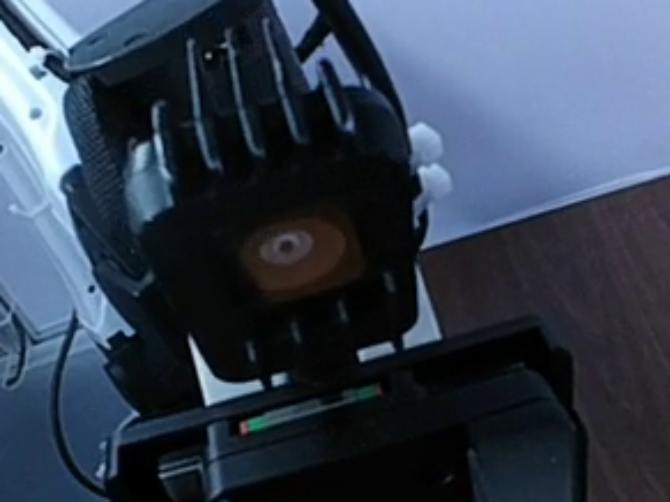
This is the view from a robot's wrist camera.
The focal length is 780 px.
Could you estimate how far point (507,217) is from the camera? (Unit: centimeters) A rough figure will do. 75 centimeters
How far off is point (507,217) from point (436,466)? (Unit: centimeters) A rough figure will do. 62 centimeters
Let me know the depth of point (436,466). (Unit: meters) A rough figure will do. 0.15 meters
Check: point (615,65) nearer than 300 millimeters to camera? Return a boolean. False
